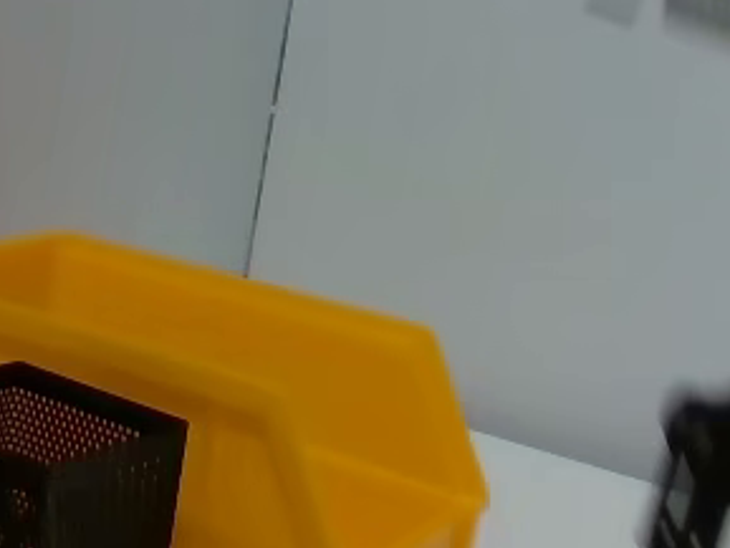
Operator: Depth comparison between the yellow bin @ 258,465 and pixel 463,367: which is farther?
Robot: Pixel 463,367
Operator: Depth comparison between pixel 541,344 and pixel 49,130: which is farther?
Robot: Pixel 541,344
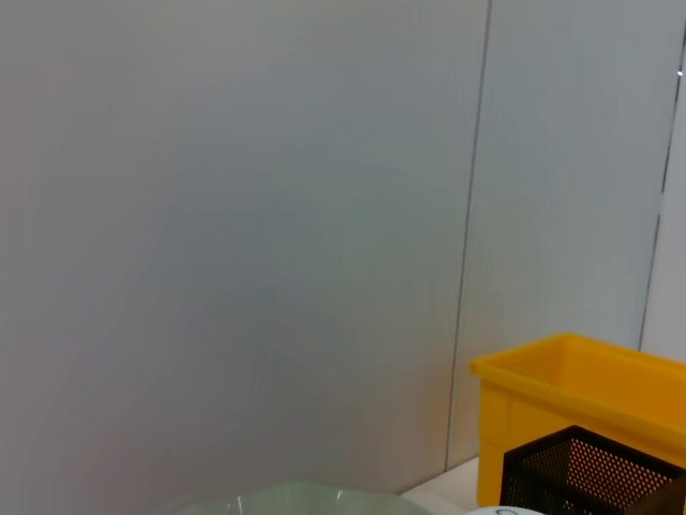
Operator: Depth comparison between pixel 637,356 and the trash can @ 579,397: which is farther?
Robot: Pixel 637,356
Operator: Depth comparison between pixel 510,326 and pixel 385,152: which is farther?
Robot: Pixel 510,326
